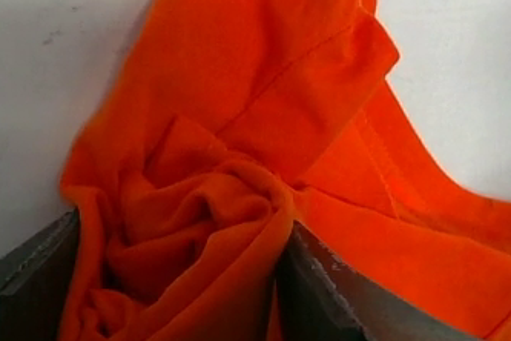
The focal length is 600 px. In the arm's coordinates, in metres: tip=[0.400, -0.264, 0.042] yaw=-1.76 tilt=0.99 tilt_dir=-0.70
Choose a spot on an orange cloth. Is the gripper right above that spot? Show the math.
Orange cloth: pixel (249, 119)
Spot straight below the gripper: (181, 228)
Error right in the image ≈ 0.033 m
Error up in the image ≈ 0.028 m
Image right, in the arm's axes = (cos(yaw), sin(yaw)) = (cos(-1.76), sin(-1.76)) = (-0.188, -0.982)
Image up, in the arm's axes = (-sin(yaw), cos(yaw)) = (0.982, -0.188)
Move = error right * image right + error up * image up = 0.033 * (-0.188, -0.982) + 0.028 * (0.982, -0.188) = (0.021, -0.038) m
Target = tip + move = (0.400, -0.264) + (0.021, -0.038) = (0.421, -0.302) m
Length of the move = sqrt(0.021^2 + (-0.038)^2) = 0.043 m
Lined up (within 0.02 m)? 0.043 >= 0.02, so no
